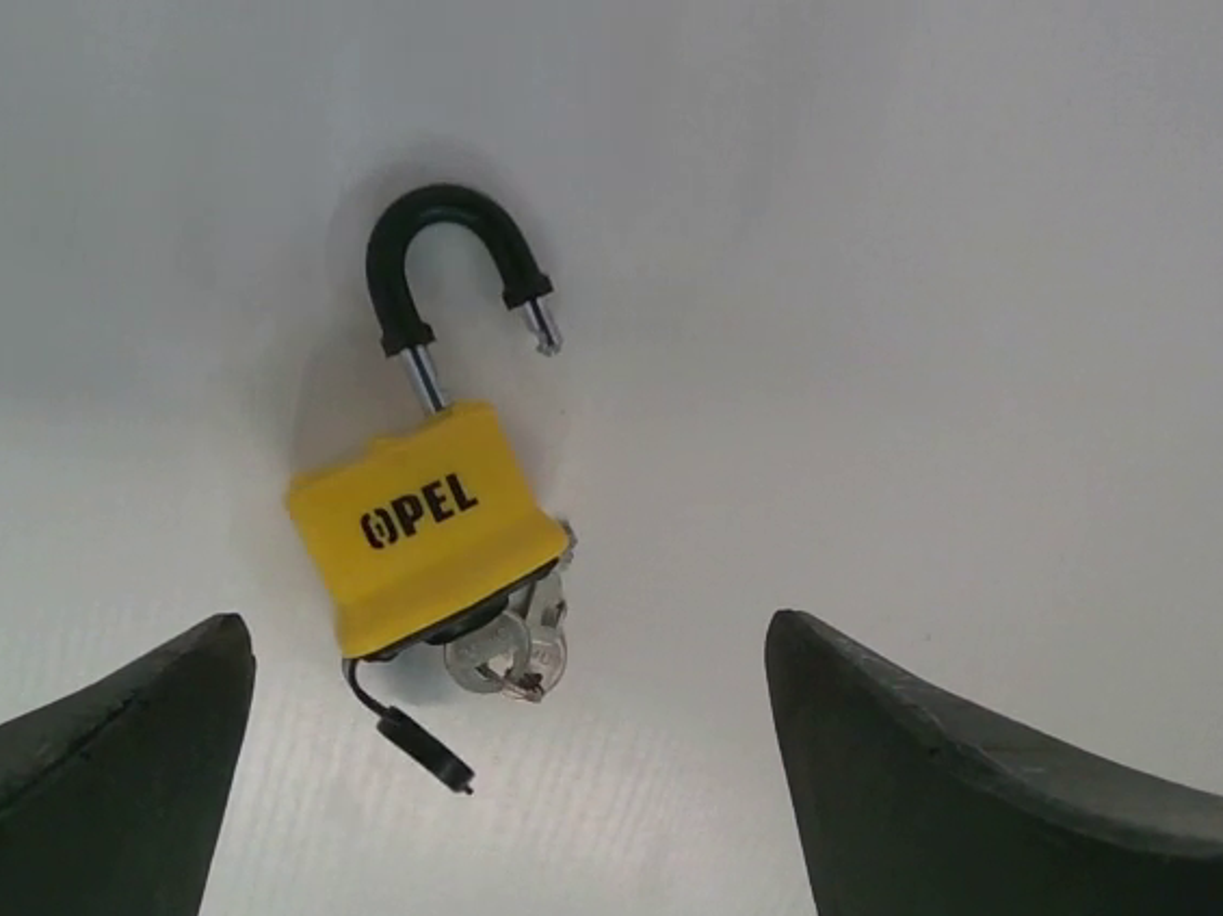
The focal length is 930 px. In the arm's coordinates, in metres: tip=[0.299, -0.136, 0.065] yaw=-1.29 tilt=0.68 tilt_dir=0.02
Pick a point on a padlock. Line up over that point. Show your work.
Padlock: pixel (436, 542)
Where the gripper would land: (475, 578)
Error right in the image: about -0.007 m
Error up in the image: about 0.007 m
Image right, in the arm's axes = (cos(yaw), sin(yaw)) = (cos(-1.29), sin(-1.29)) = (0.277, -0.961)
Image up, in the arm's axes = (-sin(yaw), cos(yaw)) = (0.961, 0.277)
Move = error right * image right + error up * image up = -0.007 * (0.277, -0.961) + 0.007 * (0.961, 0.277) = (0.005, 0.009) m
Goal = tip + move = (0.299, -0.136) + (0.005, 0.009) = (0.304, -0.127) m
Length of the move = sqrt(0.005^2 + 0.009^2) = 0.010 m
Lined up before moving (within 0.02 m)? 0.010 < 0.02, so yes
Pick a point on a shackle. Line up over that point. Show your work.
Shackle: pixel (442, 204)
Where the gripper would land: (475, 578)
Error right in the image: about -0.002 m
Error up in the image: about 0.070 m
Image right, in the arm's axes = (cos(yaw), sin(yaw)) = (cos(-1.29), sin(-1.29)) = (0.277, -0.961)
Image up, in the arm's axes = (-sin(yaw), cos(yaw)) = (0.961, 0.277)
Move = error right * image right + error up * image up = -0.002 * (0.277, -0.961) + 0.070 * (0.961, 0.277) = (0.067, 0.021) m
Goal = tip + move = (0.299, -0.136) + (0.067, 0.021) = (0.366, -0.115) m
Length of the move = sqrt(0.067^2 + 0.021^2) = 0.070 m
Lined up before moving (within 0.02 m)? 0.070 >= 0.02, so no
